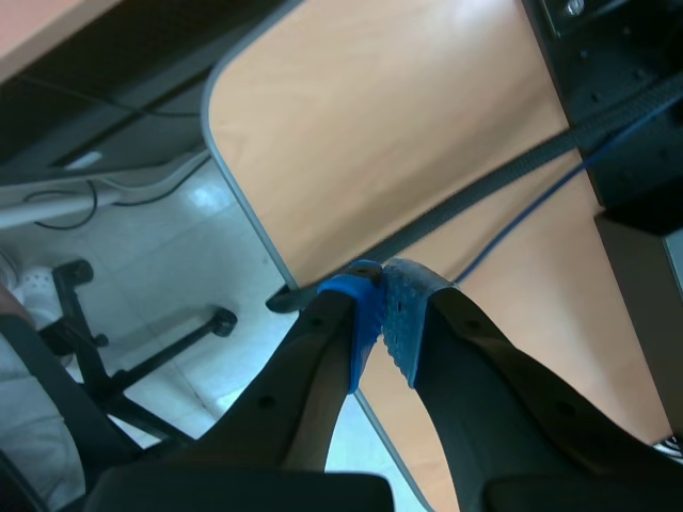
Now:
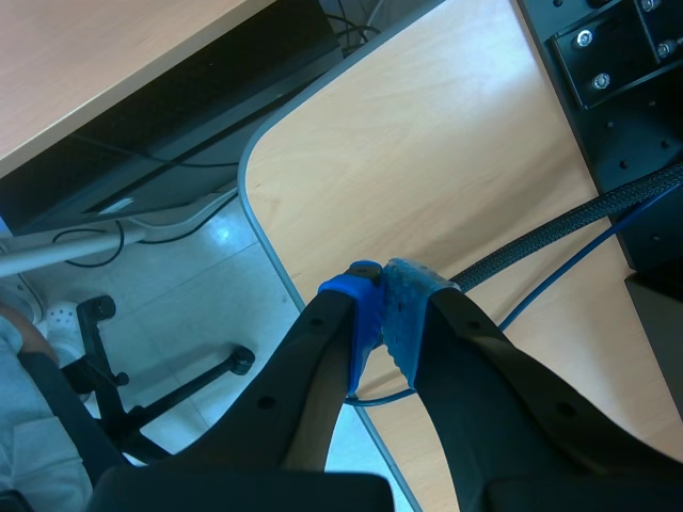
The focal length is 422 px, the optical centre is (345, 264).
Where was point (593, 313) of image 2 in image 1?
[563, 251]
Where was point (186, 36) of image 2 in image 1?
out of view
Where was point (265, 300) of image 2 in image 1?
[246, 261]
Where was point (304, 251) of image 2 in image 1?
[273, 191]
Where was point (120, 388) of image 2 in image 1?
[100, 350]
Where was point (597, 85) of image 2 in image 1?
[570, 10]
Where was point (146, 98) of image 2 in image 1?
[105, 37]
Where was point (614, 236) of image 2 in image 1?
[583, 170]
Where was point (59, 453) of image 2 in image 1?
[39, 412]
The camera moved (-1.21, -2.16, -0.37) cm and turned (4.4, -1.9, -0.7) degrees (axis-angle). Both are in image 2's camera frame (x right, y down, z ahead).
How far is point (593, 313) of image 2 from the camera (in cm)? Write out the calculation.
Match in image 1: (563, 251)
Lens distortion: small
Without the rotation = (563, 251) rotated by (-4.4, 1.9, 0.7) degrees = (581, 286)
Disparity in y = 286 − 313 = -27 px
Pixels from centre = 286 − 264 = 22 px
Depth = (focal length × move down − pixels from centre × move ahead) ÷ disparity = (422 × (-2.16) − 22 × (-0.37)) ÷ (-27) = (-911.52 − (-8.14)) ÷ (-27) = -903.38 ÷ (-27) = 33.5 cm
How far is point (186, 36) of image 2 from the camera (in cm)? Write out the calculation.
Match in image 1: out of view, so can't triangulate
Estimated depth ≈ 31.9 cm
